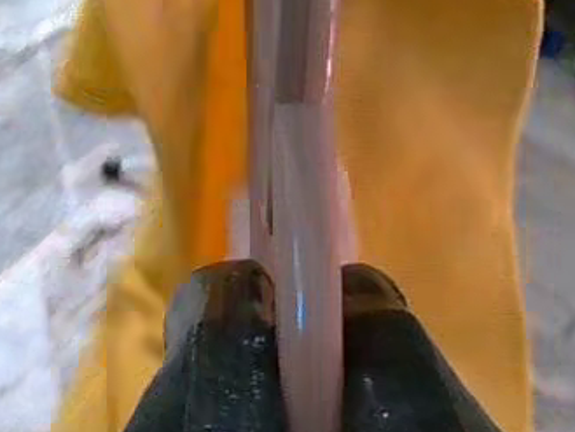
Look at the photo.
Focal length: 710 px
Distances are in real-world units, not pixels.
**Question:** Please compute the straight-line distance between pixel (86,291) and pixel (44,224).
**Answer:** The actual distance between pixel (86,291) and pixel (44,224) is close to 124 mm.

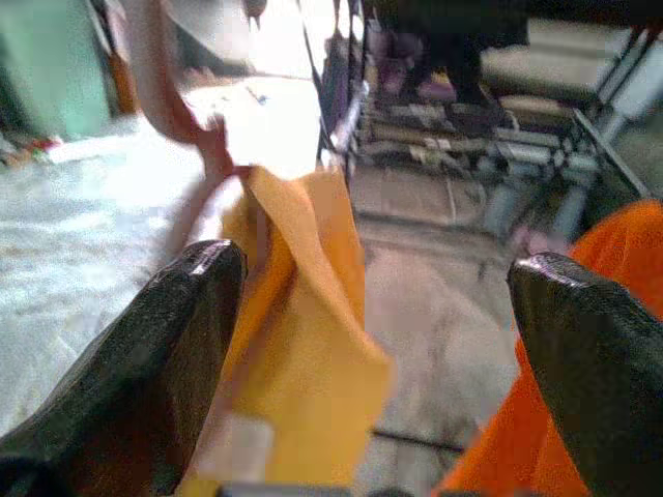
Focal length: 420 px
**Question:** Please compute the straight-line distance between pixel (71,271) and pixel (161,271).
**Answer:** The actual distance between pixel (71,271) and pixel (161,271) is close to 1303 mm.

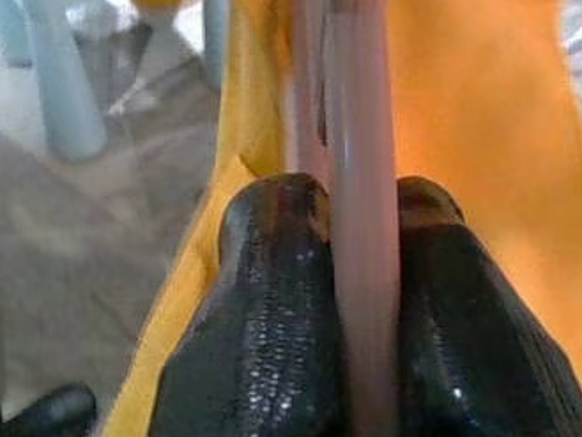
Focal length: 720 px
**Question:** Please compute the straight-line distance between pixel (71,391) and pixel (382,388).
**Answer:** The actual distance between pixel (71,391) and pixel (382,388) is close to 819 mm.

